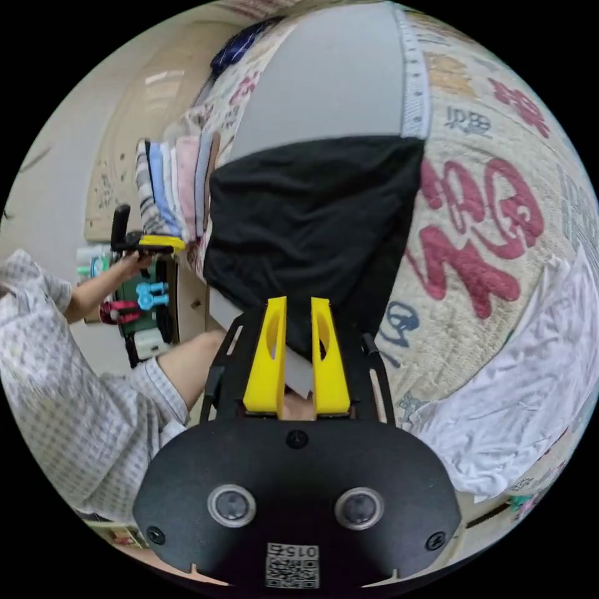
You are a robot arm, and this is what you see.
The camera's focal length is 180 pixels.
<question>What is the true 3D distance from pixel (306, 289) to pixel (426, 248)?</question>
<answer>23.9 cm</answer>
<question>Less than 200 cm from the camera: is that where pixel (143, 291) is? Answer yes or no.</question>
<answer>yes</answer>
<question>So how far away from us is pixel (360, 168) in this picture?</question>
<answer>23.7 cm</answer>
<question>Say the depth of pixel (426, 248).</question>
<answer>24.2 cm</answer>
<question>Find the depth of pixel (328, 258).</question>
<answer>31.8 cm</answer>
<question>At what distance from the camera does pixel (323, 233) appear?</question>
<answer>31.3 cm</answer>
<question>Estimate the camera's range to pixel (245, 273).</question>
<answer>46.2 cm</answer>
<question>Now find how far pixel (360, 168) is from pixel (328, 258).</question>
<answer>17.4 cm</answer>
